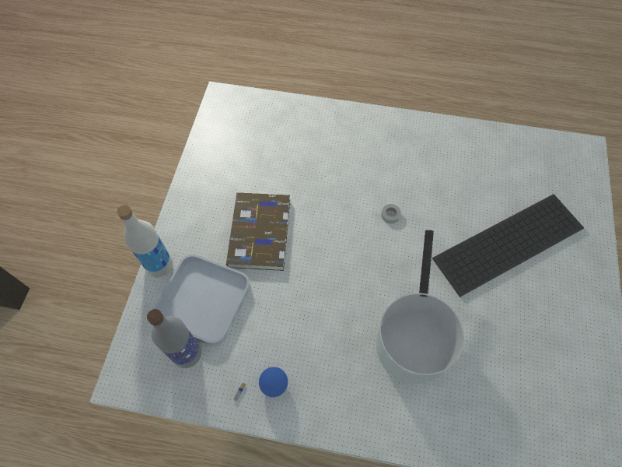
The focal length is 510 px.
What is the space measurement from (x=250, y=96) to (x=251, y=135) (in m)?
0.164

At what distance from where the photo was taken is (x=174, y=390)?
1.259 meters

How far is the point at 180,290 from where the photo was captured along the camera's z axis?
1377mm

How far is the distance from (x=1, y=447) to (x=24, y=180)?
123.0 centimetres

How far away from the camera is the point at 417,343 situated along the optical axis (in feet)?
4.287

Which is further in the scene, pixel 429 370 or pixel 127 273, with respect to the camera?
pixel 127 273

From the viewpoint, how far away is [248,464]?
1.891m

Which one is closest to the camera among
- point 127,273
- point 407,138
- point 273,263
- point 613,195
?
point 273,263

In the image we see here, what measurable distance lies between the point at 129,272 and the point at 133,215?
1.170 m

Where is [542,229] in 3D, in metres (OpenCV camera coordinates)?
(0.659, -0.010, 1.443)

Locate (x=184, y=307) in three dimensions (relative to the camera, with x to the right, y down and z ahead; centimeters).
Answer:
(-33.8, 19.8, 135.5)

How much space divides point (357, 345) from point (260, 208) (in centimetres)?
47.7

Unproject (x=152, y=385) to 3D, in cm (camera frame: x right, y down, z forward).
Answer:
(-39.5, 37.9, 126.4)

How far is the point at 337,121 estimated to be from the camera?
1.650 m

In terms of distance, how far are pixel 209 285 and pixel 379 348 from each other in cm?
48.8

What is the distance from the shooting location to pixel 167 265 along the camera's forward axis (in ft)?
4.524

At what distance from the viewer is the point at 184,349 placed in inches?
46.07

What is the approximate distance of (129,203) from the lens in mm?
2415

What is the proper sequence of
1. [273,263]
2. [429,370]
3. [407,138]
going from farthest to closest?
[407,138]
[273,263]
[429,370]

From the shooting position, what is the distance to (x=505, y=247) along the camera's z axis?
1419 mm

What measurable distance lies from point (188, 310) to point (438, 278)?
0.683m

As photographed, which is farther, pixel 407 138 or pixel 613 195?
pixel 613 195
